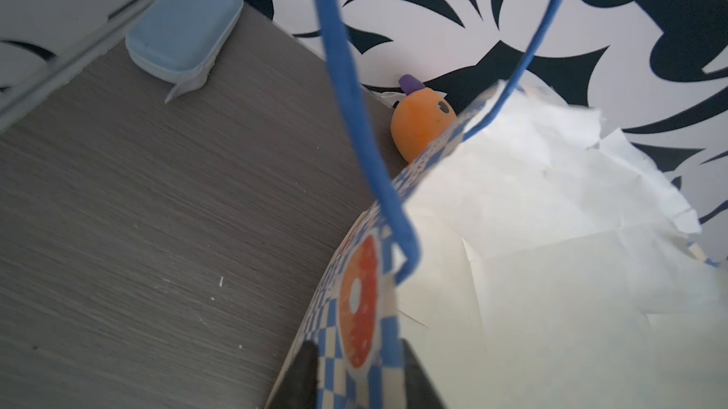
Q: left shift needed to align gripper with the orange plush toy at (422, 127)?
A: Nope.
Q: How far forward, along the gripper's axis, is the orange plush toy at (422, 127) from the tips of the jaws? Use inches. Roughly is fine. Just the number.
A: 13
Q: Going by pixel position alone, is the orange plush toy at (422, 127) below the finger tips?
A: Nope.
